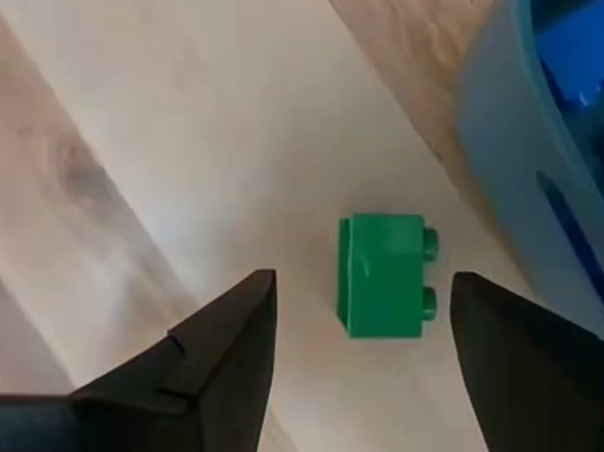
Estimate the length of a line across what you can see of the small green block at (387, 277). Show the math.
Real span ≈ 3.1 cm
Endpoints: (387, 215), (387, 337)
Span in the image = 337 − 215 = 122 px
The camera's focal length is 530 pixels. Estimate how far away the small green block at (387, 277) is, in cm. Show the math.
Depth = focal length × real span / span in the image = 530 × 3.1 / 122 = 13.5 cm
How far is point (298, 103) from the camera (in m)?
0.17
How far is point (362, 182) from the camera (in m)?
0.17
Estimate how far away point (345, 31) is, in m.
0.17
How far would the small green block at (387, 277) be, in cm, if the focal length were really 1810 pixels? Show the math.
Depth = focal length × real span / span in the image = 1810 × 3.1 / 122 = 46.0 cm
